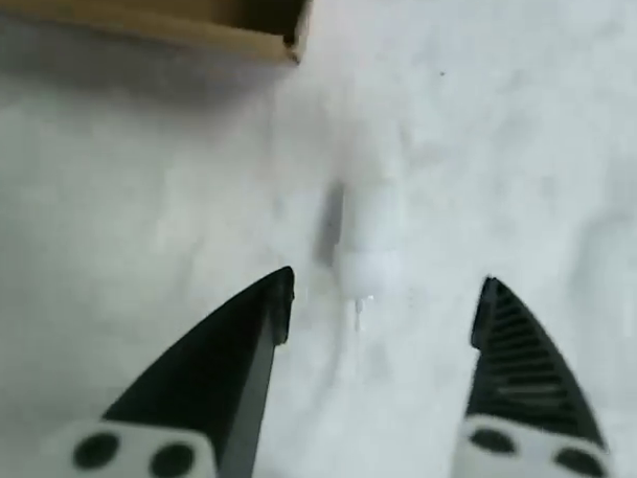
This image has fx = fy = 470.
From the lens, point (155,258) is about 18.0 cm away.
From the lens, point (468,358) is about 18.5 cm away.
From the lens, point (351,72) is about 15.8 cm away.
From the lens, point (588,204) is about 16.5 cm away.
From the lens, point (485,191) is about 16.6 cm away.
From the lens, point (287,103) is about 16.2 cm away.
